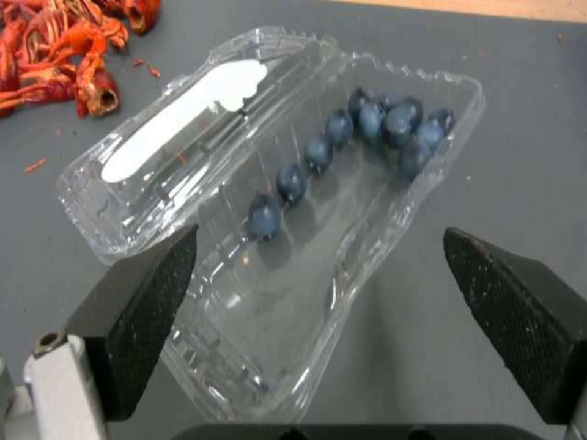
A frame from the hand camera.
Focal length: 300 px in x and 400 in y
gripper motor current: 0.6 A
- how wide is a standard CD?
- 12 cm across
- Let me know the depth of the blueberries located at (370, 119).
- 20.5 cm.
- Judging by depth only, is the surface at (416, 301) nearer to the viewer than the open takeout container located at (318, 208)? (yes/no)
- Yes.
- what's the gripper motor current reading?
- The gripper motor current is 0.6 A.
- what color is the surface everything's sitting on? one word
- Gray
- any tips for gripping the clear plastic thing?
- Light grip, keep it level
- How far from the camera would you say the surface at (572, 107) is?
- 25.0 cm.
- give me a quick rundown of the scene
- An open clear plastic clamshell sits on a gray surface with some round dark blue fruit inside, mostly bunched toward the far end. A pile of reddish-orange, shell-like pieces is in the top left corner. Two dark textured gripper fingers show at the left and right edges.
